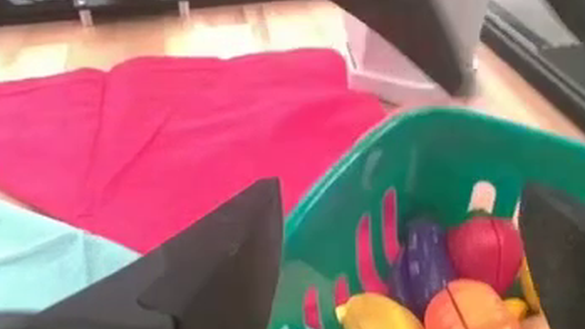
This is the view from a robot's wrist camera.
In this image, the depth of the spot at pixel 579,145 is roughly 28 centimeters.
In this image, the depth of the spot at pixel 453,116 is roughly 31 centimeters.
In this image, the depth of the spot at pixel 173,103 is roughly 48 centimeters.
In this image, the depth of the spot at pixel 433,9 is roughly 18 centimeters.
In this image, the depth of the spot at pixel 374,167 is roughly 28 centimeters.
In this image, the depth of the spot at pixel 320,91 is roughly 49 centimeters.
